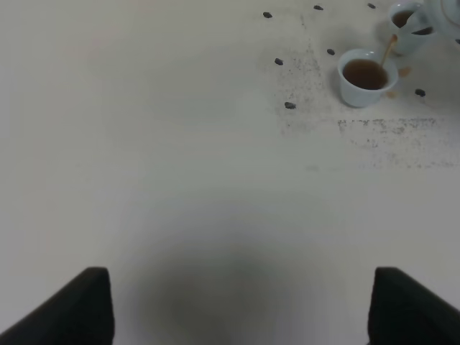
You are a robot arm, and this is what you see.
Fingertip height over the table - 195mm
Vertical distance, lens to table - 314mm
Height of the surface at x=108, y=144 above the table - 0mm
